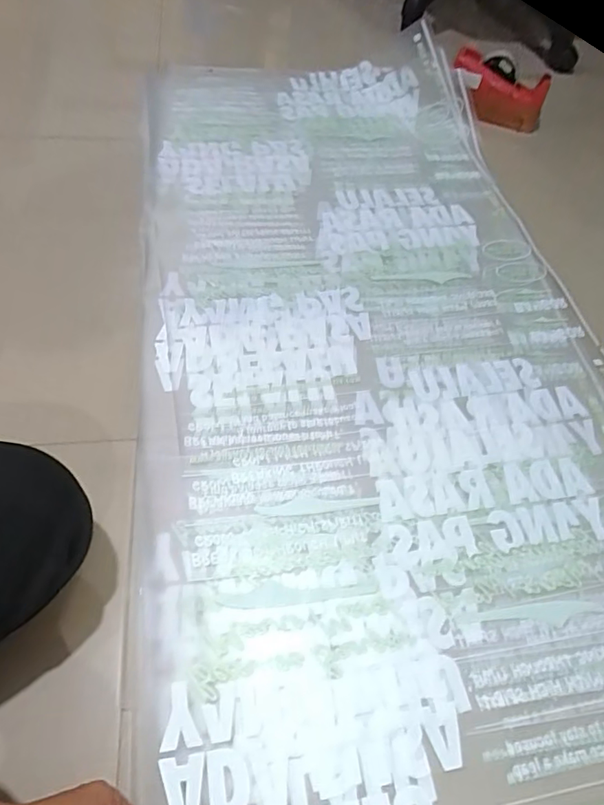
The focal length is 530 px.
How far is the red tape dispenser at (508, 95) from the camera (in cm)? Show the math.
Edge pixels: (453, 63), (548, 91)
Physical size ≈ 19.3 cm
Apparent size = √((548 − 453)² + (91 − 63)²) = 99 px
Depth = focal length × physical size / apparent size = 530 × 19.3 / 99 = 103.3 cm
